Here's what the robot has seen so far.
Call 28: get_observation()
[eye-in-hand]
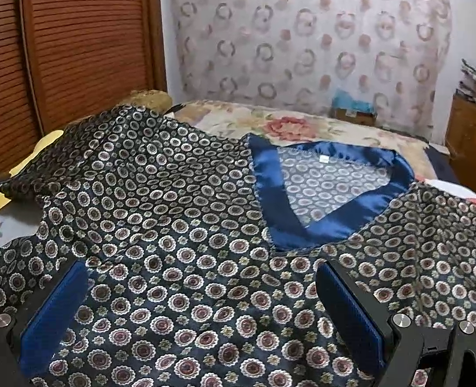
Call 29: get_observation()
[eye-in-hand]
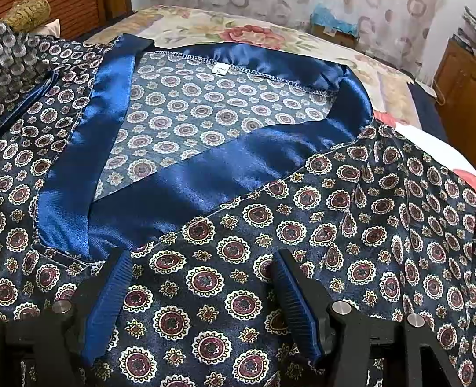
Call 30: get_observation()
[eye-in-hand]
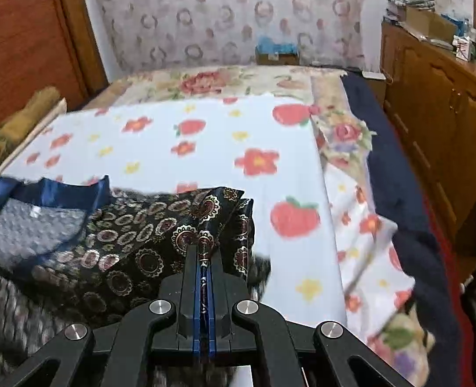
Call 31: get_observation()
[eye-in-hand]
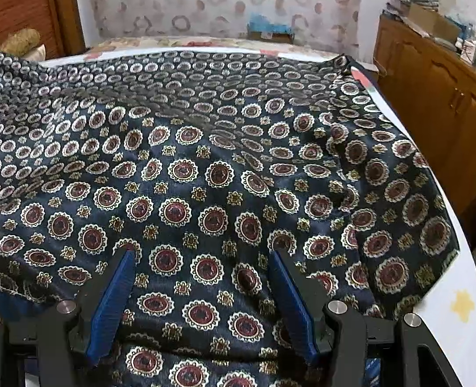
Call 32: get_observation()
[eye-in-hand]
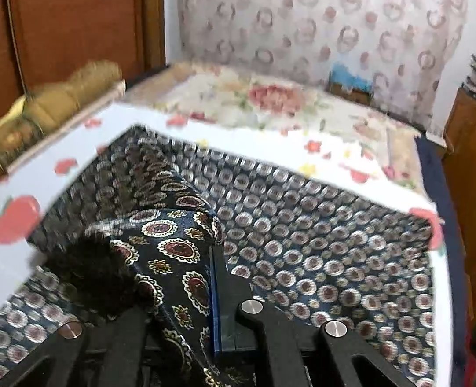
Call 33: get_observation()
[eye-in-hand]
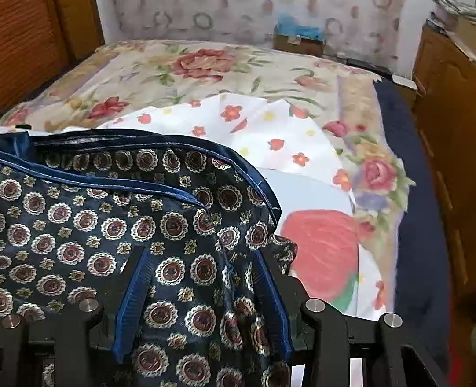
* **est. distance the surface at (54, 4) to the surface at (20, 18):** 21 centimetres
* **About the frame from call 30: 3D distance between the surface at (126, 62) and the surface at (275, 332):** 259 centimetres
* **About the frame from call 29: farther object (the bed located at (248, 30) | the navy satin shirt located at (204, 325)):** The bed
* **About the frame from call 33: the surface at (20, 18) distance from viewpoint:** 66 centimetres
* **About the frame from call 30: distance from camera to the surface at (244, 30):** 186 centimetres
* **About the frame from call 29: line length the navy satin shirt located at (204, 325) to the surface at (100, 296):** 5 centimetres
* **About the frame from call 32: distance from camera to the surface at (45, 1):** 62 centimetres
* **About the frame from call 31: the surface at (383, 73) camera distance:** 169 centimetres
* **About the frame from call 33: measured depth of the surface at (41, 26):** 79 centimetres
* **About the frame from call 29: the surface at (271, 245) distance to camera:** 13 centimetres
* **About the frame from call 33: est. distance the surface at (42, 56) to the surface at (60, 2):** 29 centimetres
